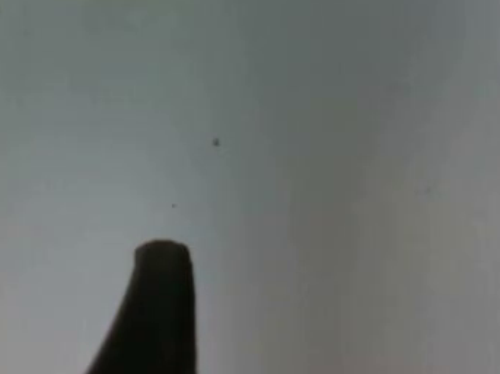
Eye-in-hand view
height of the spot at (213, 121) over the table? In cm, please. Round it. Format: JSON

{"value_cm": 0}

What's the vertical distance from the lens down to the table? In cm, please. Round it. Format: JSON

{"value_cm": 32}

